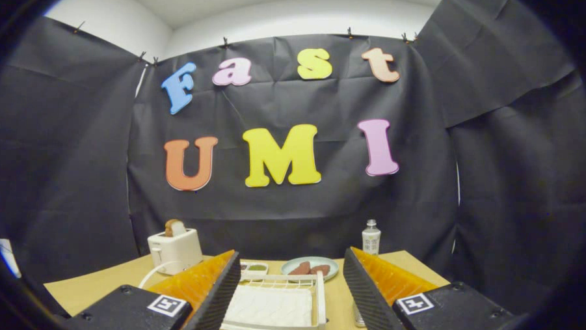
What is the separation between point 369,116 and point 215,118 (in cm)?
77.6

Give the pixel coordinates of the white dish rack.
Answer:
(276,312)

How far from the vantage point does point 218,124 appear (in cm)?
100.2

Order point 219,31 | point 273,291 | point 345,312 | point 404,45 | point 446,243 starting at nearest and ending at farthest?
point 345,312
point 273,291
point 446,243
point 404,45
point 219,31

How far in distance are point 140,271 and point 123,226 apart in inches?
20.89

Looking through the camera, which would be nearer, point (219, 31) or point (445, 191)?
point (445, 191)

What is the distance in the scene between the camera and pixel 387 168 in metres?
0.907

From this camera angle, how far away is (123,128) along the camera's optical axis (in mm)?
928

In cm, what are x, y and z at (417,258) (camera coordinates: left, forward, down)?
(-63.3, 81.6, 53.3)

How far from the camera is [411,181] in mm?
889

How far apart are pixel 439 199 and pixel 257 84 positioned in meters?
1.155

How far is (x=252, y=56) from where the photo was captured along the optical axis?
1.069 m

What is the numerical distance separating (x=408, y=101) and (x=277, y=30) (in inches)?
39.80

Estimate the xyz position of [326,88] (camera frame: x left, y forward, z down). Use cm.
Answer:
(-17.1, 99.2, -44.9)

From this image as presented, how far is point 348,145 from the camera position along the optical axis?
94.0 cm

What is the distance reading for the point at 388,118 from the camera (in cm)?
93.5

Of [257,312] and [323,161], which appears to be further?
[323,161]

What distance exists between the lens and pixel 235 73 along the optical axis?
1.044m
